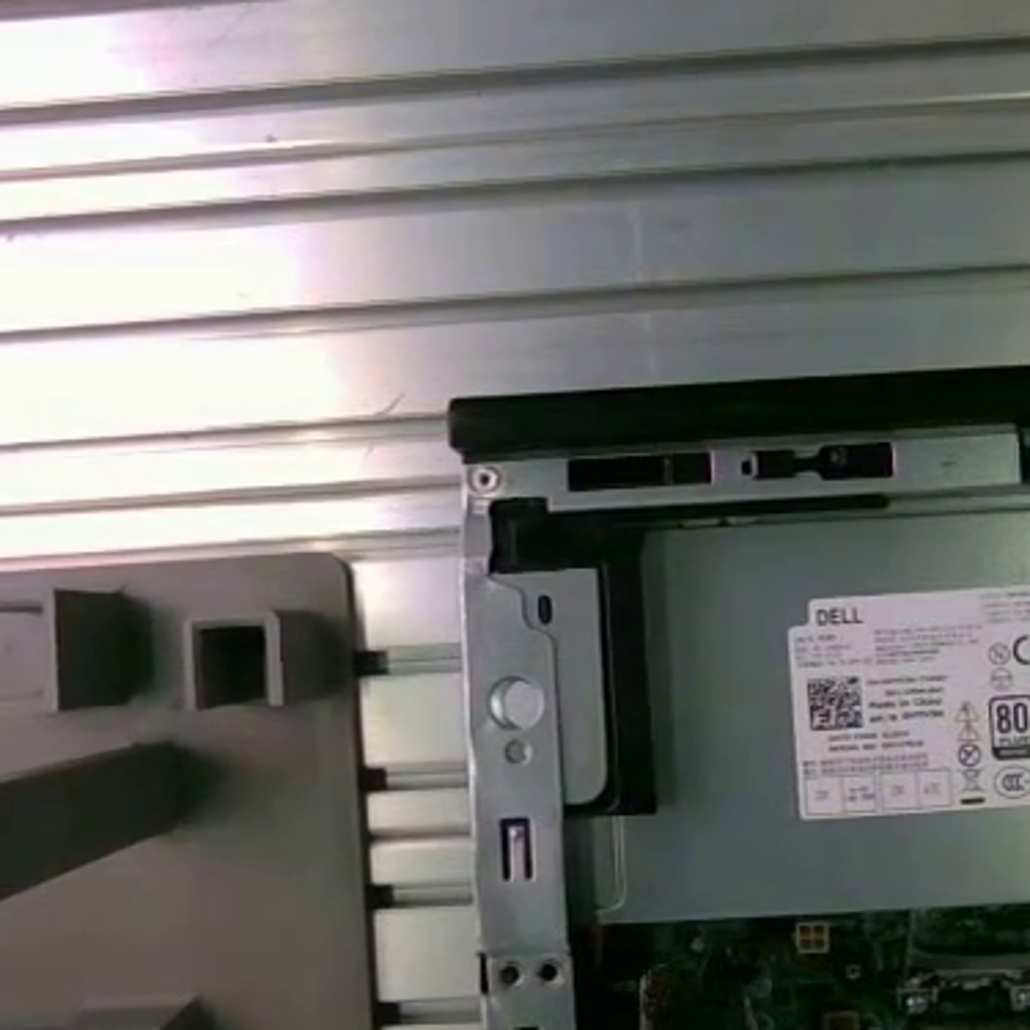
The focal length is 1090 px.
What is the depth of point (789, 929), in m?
0.346
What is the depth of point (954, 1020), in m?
0.346
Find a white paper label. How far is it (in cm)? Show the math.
Pixel: (981, 696)
Edges: (986, 591), (1000, 805)
Size in the image = √((1000 - 986)² + (805 - 591)²) = 214 px
True size ≈ 4.1 cm
Depth = focal length · true size / size in the image = 1090 · 4.1 / 214 = 20.9 cm
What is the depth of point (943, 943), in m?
0.346
